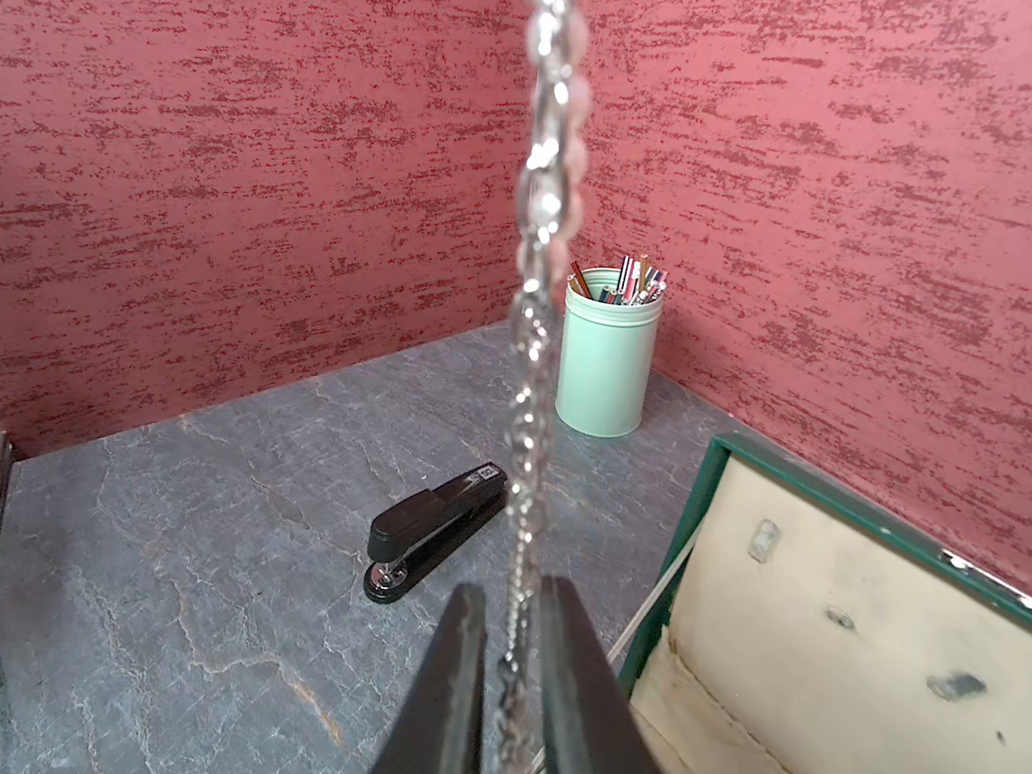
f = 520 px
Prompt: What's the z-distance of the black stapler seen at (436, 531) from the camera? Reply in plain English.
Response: In this image, the depth of the black stapler seen at (436, 531) is roughly 43.4 centimeters.

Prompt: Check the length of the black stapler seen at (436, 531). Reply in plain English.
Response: The physical length of the black stapler seen at (436, 531) comes to roughly 14.7 centimeters.

